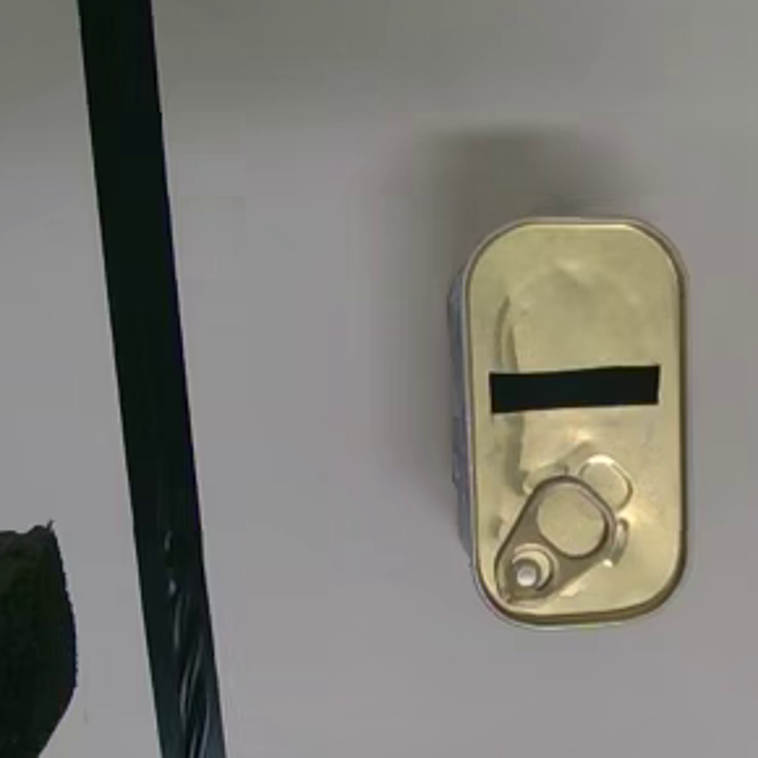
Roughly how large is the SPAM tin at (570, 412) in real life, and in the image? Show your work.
Actual size ≈ 10.0 cm
Endpoints: (568, 220), (573, 623)
Size in the image = √((573 − 568)² + (623 − 220)²) = 403 px
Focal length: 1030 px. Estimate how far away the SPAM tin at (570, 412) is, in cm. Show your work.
Depth = focal length × actual size / size in the image = 1030 × 10.0 / 403 = 25.6 cm
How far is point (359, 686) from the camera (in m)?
0.301
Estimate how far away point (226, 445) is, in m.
0.285
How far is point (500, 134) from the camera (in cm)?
28.8
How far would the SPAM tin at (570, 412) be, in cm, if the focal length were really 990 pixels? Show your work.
Depth = focal length × actual size / size in the image = 990 × 10.0 / 403 = 24.6 cm
